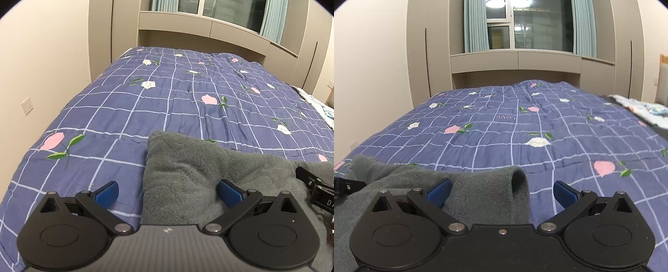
* **range the blue checked bedspread at <167, 100> to pixel <189, 63>:** 422 mm.
* **pixel <43, 149>-to-blue checked bedspread at <167, 100> depth gap:** 152 mm.
* **sensor-to-pixel <258, 71> distance:** 747 mm.
* **pixel <256, 61> depth (from camera):** 1371 mm.
* **true distance pixel <199, 29> to pixel <99, 144>:** 1503 mm.
